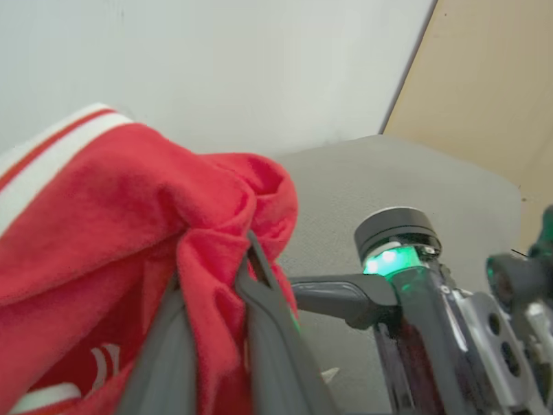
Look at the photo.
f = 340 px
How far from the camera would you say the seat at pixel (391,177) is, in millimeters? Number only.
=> 855
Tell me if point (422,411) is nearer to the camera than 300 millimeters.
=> Yes
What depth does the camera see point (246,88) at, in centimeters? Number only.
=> 85.5
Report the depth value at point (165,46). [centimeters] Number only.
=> 61.3
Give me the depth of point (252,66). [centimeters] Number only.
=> 83.9
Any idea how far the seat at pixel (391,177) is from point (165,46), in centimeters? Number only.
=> 58.7
